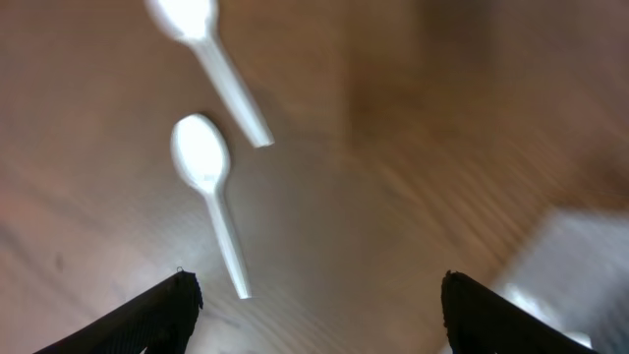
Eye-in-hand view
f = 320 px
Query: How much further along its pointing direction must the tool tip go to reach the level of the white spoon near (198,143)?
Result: About 7.6 in
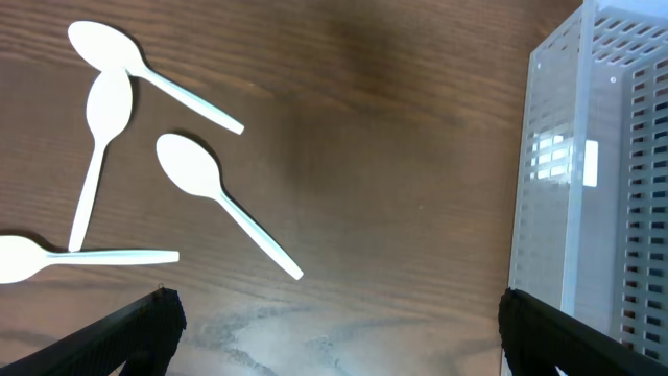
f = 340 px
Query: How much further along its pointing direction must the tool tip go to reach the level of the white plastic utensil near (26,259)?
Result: About 6.0 in
